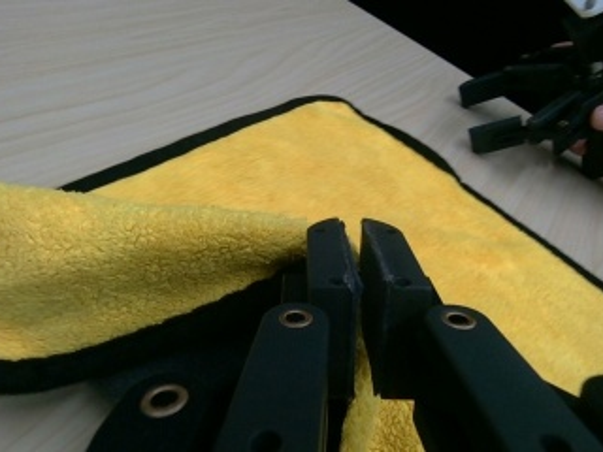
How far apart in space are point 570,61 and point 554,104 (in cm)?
5.5

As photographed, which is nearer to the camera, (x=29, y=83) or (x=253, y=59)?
(x=29, y=83)

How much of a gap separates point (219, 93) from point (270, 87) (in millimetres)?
44

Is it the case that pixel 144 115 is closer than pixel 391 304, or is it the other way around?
pixel 391 304

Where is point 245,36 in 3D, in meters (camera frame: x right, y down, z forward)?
(-0.049, -0.167, 0.360)

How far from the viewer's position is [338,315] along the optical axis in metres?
0.079

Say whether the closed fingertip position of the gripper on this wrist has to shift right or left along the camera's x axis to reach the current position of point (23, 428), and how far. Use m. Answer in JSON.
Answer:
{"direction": "left", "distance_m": 0.102}

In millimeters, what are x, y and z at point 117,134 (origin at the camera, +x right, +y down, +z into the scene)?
(-103, -52, 234)

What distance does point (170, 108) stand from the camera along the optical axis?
26.3cm

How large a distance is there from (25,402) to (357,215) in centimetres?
17.5

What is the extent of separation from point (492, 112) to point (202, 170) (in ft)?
1.050

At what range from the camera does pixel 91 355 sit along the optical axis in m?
0.122

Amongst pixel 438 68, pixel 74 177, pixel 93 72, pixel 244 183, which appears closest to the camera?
pixel 74 177

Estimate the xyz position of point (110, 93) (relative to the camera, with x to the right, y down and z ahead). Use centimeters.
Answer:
(-11.8, -8.2, 25.6)

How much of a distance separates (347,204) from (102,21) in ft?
0.769

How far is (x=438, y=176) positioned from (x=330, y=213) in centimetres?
10.6

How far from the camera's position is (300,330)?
69 mm

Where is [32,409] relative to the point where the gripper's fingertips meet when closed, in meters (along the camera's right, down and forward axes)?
(-0.099, 0.051, 0.020)

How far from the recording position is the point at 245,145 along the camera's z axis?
0.258m

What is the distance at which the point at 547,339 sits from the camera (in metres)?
0.216

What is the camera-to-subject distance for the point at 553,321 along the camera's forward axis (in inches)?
8.99

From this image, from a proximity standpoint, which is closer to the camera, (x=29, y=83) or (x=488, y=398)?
(x=488, y=398)

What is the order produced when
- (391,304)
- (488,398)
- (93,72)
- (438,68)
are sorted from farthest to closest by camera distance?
(438,68), (93,72), (391,304), (488,398)

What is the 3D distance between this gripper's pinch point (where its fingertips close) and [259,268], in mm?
38

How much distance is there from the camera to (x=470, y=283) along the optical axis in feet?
0.750

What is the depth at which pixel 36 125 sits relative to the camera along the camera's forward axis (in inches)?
8.70

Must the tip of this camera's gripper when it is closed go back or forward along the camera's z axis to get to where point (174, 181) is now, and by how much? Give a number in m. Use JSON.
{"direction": "forward", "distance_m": 0.104}
